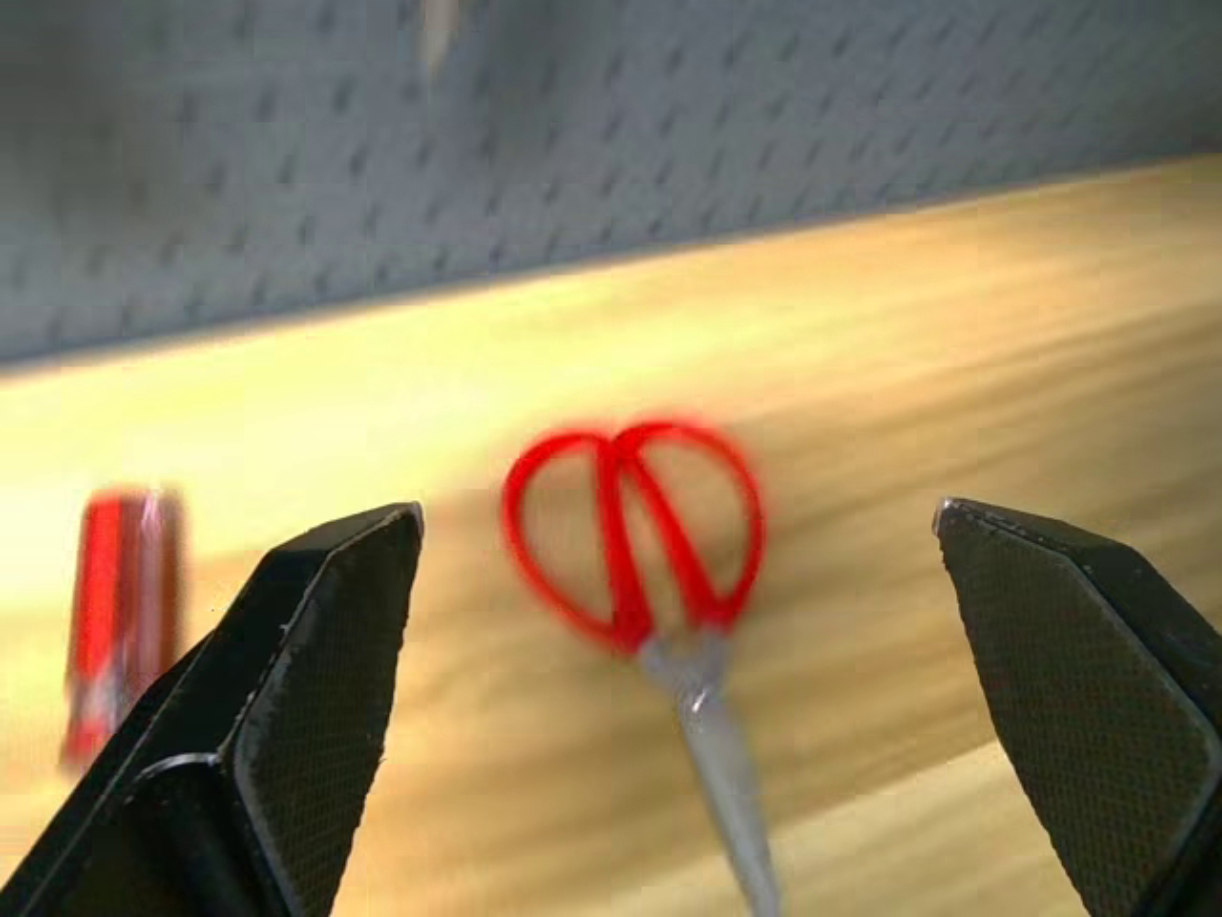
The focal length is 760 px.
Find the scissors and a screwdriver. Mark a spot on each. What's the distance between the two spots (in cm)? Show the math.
Scissors: at (621, 570), depth ~ 24.4 cm
Screwdriver: at (117, 593), depth ~ 23.1 cm
Offset in the image plane ~ 15.6 cm
Depth offset = 24.4 - 23.1 = 1.3 cm
Straight-line distance = sqrt(offset in the image plane**2 + depth offset**2) = sqrt(15.6**2 + 1.3**2) = 15.7 cm
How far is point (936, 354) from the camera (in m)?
0.32
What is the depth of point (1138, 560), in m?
0.07
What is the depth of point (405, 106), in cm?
27.8
